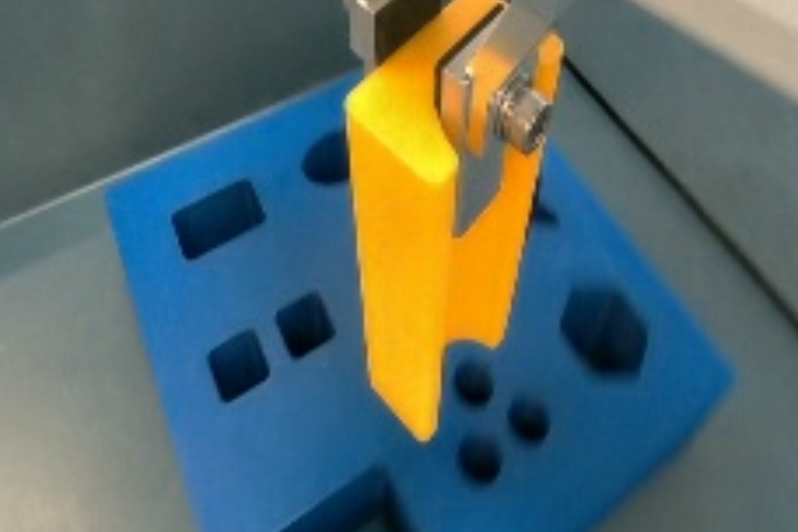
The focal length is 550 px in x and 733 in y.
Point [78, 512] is 0.00 m above the work surface.
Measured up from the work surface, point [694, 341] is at 0.05 m.
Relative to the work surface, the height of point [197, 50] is 0.04 m.
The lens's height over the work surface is 0.26 m.
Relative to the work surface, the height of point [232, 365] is 0.04 m.
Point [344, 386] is 0.05 m above the work surface.
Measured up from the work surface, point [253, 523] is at 0.05 m.
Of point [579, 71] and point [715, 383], point [715, 383] is higher.
